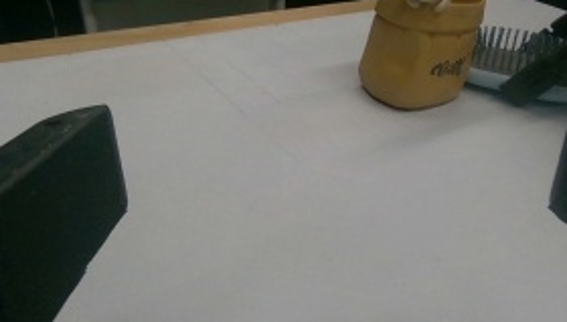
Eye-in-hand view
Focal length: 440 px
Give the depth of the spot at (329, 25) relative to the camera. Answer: Looks like 47.4 centimetres.
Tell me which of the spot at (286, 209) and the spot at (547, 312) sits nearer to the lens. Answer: The spot at (547, 312), it seems.
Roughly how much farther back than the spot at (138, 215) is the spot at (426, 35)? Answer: I'd say 6.7 centimetres.
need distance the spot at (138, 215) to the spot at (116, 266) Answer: 3.2 centimetres or so.
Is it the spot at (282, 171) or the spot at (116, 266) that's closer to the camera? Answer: Should be the spot at (116, 266).
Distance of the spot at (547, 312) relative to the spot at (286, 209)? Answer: approx 12.5 centimetres
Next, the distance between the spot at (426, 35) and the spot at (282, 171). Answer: ~13.5 centimetres
